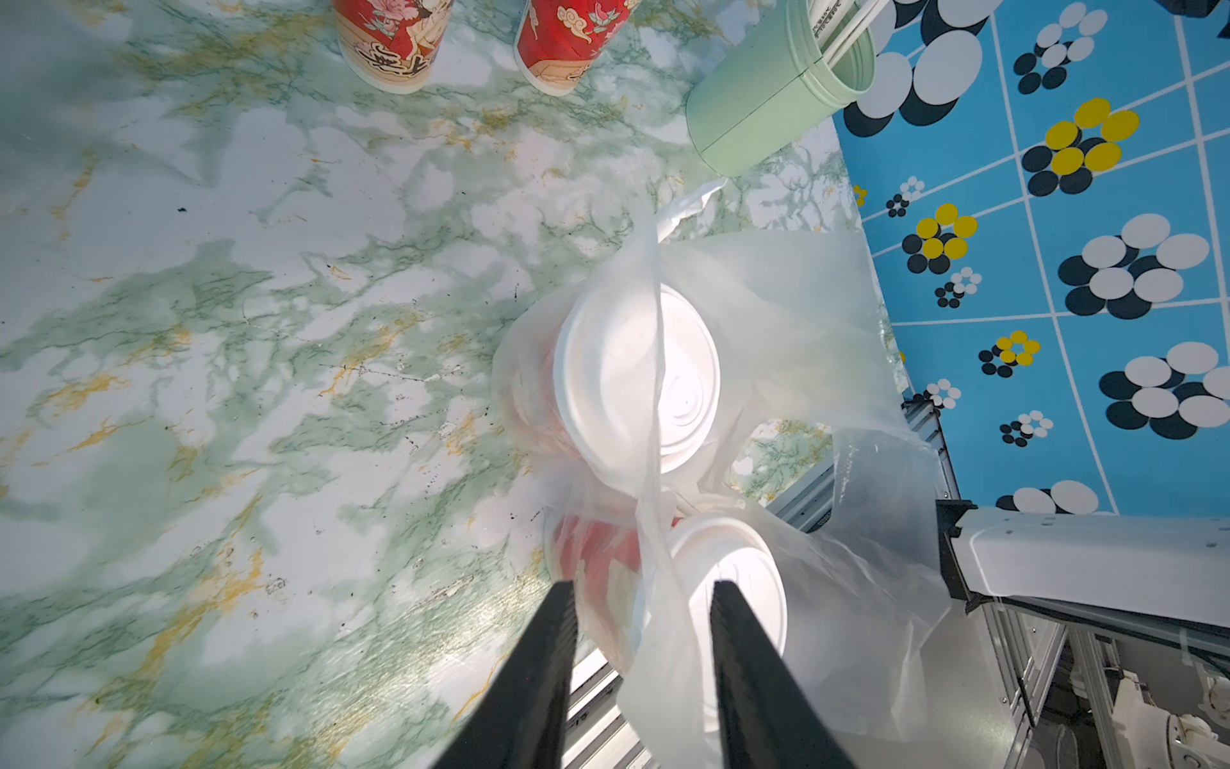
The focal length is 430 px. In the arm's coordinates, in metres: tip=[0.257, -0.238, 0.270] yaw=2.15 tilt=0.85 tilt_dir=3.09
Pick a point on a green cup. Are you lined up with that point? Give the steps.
Green cup: at (770, 91)
Going straight down, the gripper lands at: (433, 498)
Offset right in the picture ~ 0.241 m
Offset up in the picture ~ 0.331 m
Picture right, in the arm's axes = (cos(yaw), sin(yaw)) = (cos(2.15), sin(2.15)) = (-0.547, 0.837)
Picture up, in the arm's axes = (-sin(yaw), cos(yaw)) = (-0.837, -0.547)
Move = offset right * picture right + offset up * picture up = 0.241 * (-0.547, 0.837) + 0.331 * (-0.837, -0.547) = (-0.409, 0.021) m
Target = tip + move = (0.257, -0.238) + (-0.409, 0.021) = (-0.152, -0.217) m
Distance to move = sqrt((-0.409)**2 + 0.021**2) = 0.410 m
Lined up (within 0.02 m)? 0.410 >= 0.02, so no
